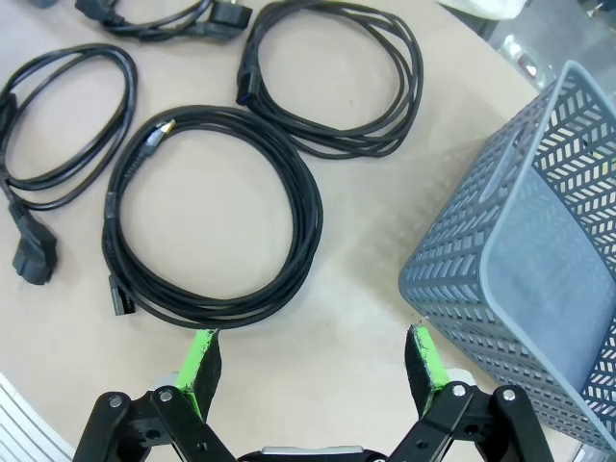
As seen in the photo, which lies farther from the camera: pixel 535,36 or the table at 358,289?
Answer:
pixel 535,36
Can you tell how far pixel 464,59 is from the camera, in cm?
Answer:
31.9 cm
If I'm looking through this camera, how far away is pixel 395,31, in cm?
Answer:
27.7 cm
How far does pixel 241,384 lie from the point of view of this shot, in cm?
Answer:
24.0 cm
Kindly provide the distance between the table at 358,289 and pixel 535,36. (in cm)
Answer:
176.1 cm
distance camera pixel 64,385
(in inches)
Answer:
8.5 in
